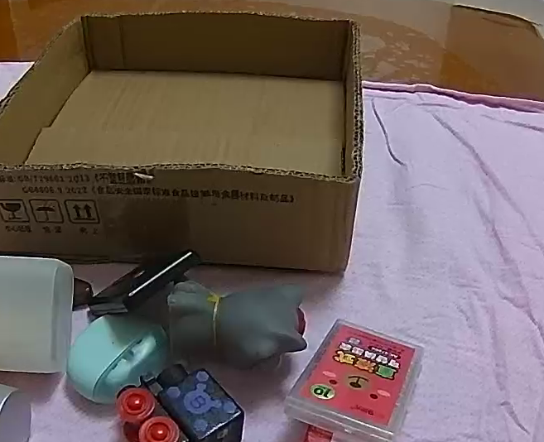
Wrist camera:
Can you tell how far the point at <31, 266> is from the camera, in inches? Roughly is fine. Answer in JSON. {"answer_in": 12}
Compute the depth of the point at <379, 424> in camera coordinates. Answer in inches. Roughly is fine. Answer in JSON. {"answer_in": 10}
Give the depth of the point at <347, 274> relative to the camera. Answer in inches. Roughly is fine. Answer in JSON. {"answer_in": 15}
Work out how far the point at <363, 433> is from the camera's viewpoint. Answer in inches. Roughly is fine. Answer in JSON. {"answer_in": 10}
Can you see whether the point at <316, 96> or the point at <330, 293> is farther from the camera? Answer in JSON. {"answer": "point at <316, 96>"}
